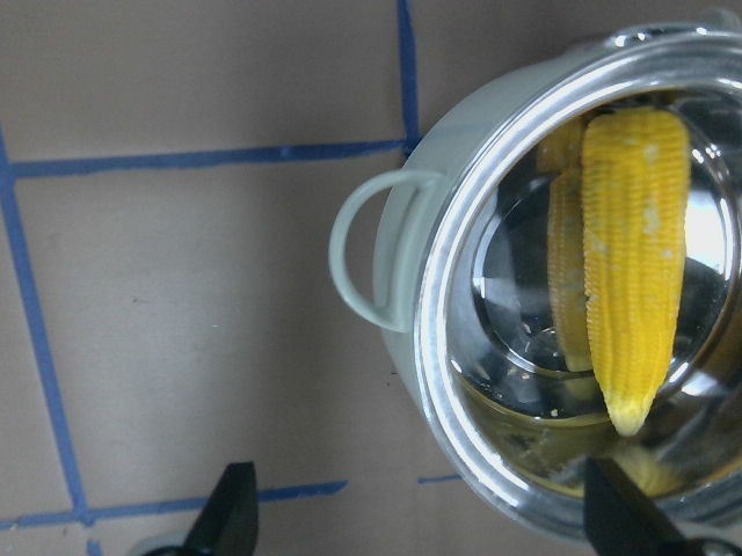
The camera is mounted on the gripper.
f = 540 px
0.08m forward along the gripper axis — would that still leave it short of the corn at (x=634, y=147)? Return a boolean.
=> True
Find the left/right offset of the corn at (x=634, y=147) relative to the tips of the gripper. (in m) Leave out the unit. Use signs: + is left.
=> -0.112
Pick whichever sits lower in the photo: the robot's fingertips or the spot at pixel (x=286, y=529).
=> The spot at pixel (x=286, y=529)
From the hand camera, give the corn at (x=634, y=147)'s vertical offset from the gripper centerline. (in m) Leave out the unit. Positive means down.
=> -0.109
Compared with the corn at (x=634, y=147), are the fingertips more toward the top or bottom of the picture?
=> Bottom
